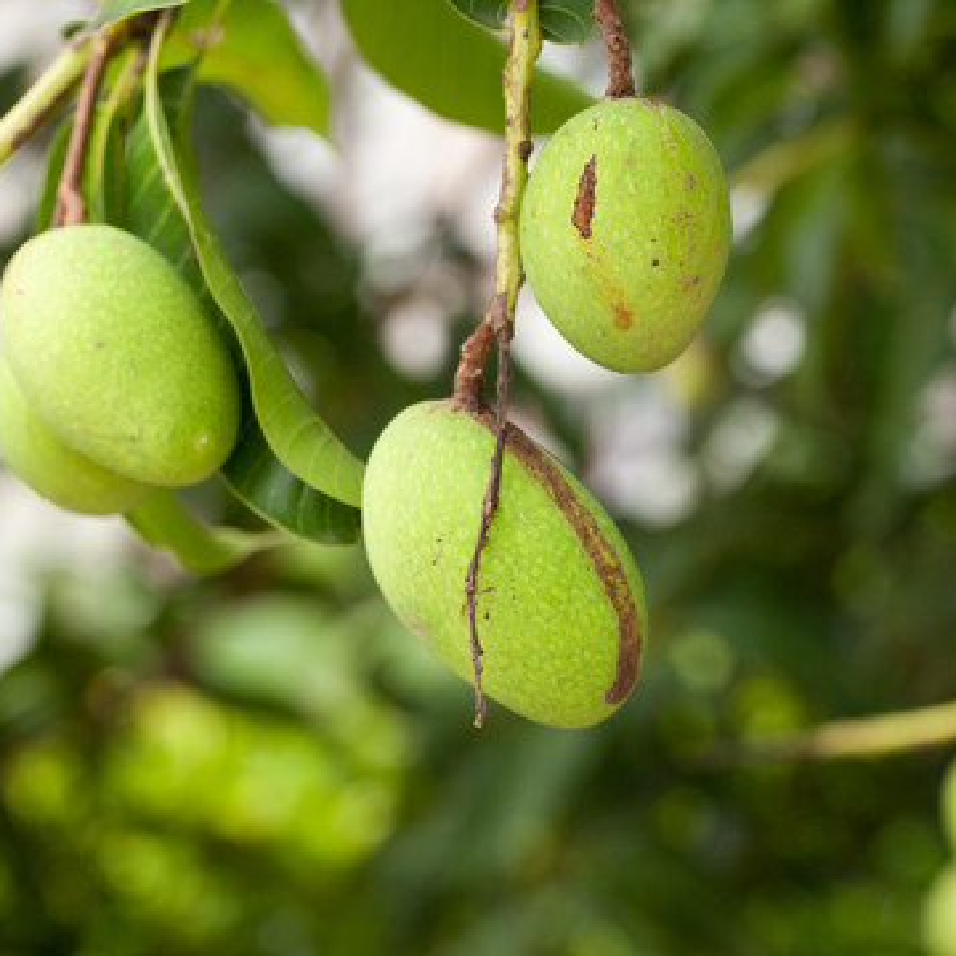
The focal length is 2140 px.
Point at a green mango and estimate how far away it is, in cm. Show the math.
Location: (521, 566)
Endpoints: (389, 426), (620, 702)
Span in the image = sqrt((620 - 389)**2 + (702 - 426)**2) = 360 px
Real span ~ 8.6 cm
Distance = focal length * real span / span in the image = 2140 * 8.6 / 360 = 51.1 cm
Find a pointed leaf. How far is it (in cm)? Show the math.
Location: (253, 341)
Endpoints: (158, 33), (354, 505)
Span in the image = sqrt((354 - 158)**2 + (505 - 33)**2) = 511 px
Real span ~ 13.3 cm
Distance = focal length * real span / span in the image = 2140 * 13.3 / 511 = 55.7 cm
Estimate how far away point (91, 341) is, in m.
0.548
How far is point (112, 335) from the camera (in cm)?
54.8
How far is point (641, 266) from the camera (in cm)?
50.7
